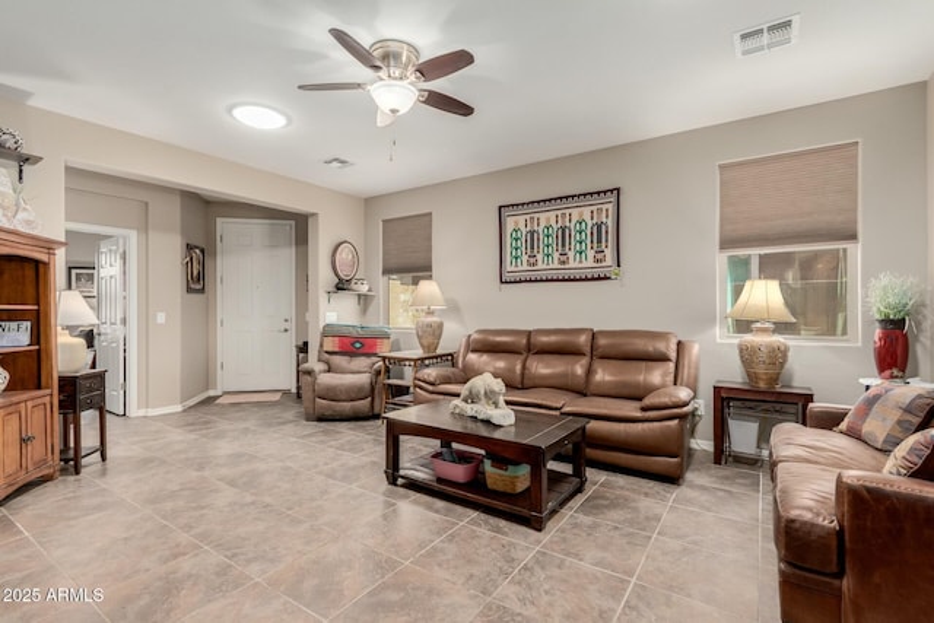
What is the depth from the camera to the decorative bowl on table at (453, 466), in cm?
285.0
